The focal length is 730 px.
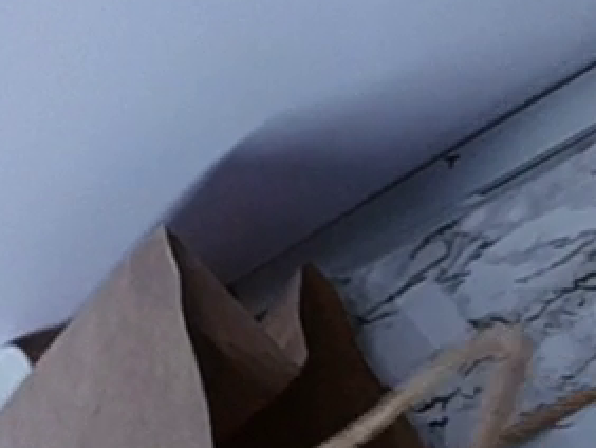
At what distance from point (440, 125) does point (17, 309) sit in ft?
0.72

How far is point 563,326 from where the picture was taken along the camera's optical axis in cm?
19.8

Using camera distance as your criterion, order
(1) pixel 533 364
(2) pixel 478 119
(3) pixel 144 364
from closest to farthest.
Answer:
(3) pixel 144 364, (1) pixel 533 364, (2) pixel 478 119

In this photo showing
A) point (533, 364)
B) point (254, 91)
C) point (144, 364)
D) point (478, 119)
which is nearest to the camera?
point (144, 364)

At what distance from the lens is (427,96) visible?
0.23 metres

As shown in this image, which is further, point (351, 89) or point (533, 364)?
point (351, 89)

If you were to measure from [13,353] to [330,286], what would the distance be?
0.611 feet

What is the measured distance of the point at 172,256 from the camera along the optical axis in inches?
7.81

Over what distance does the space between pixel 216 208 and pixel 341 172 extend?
5.1 cm

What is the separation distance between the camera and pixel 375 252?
10.45 inches

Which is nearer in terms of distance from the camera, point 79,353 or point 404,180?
point 79,353

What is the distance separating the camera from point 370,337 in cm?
25.0

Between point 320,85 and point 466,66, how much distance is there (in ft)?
0.15

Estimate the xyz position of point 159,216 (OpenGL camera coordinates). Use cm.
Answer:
(-5.4, 0.3, -27.9)

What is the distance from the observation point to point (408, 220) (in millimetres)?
257

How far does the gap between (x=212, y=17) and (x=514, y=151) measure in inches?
4.13

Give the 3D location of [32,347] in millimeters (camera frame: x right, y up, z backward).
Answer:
(-136, -62, -354)

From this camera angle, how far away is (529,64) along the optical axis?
0.722 feet

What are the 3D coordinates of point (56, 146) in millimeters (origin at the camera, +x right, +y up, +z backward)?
(-81, 26, -234)

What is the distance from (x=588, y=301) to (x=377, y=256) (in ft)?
0.29

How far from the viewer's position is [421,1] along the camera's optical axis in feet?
0.64

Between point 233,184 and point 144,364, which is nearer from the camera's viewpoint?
point 144,364

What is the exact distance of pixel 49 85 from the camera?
0.681 ft
